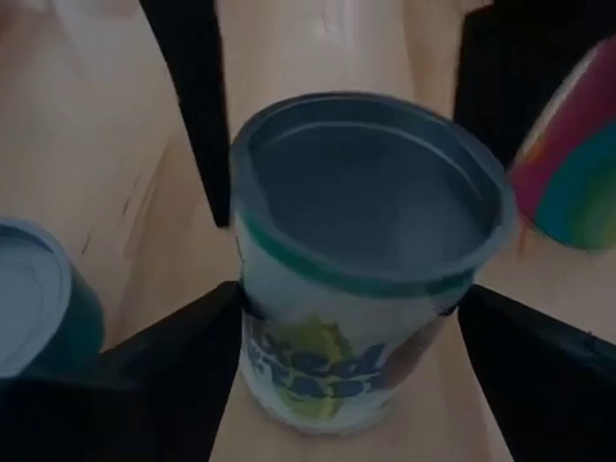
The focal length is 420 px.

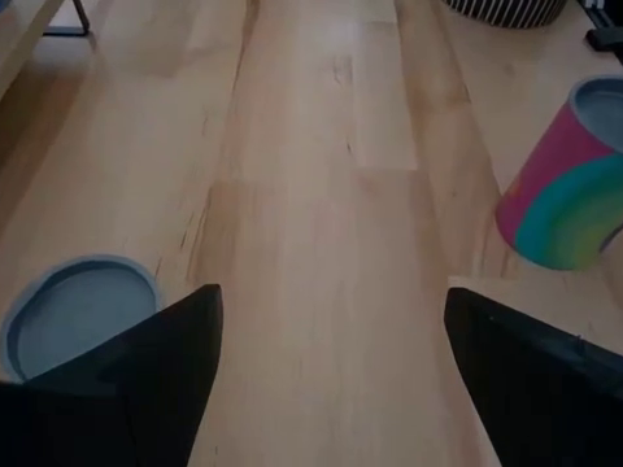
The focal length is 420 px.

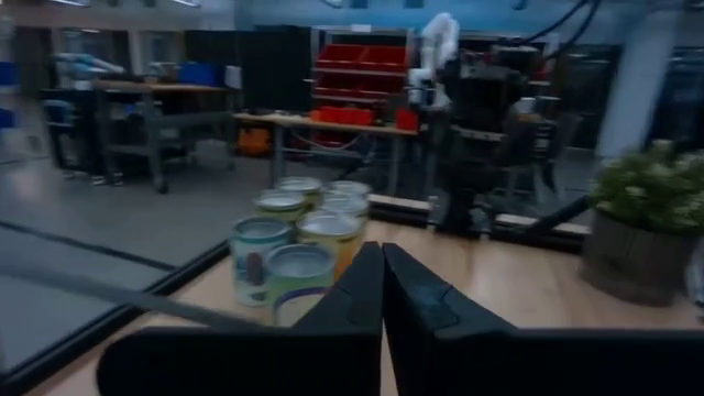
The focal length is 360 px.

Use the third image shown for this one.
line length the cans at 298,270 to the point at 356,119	2952 millimetres
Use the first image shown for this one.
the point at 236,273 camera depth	171 millimetres
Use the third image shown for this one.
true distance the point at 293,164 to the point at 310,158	203 millimetres
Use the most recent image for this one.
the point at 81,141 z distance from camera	3441 millimetres
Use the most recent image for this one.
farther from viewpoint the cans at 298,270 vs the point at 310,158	the point at 310,158
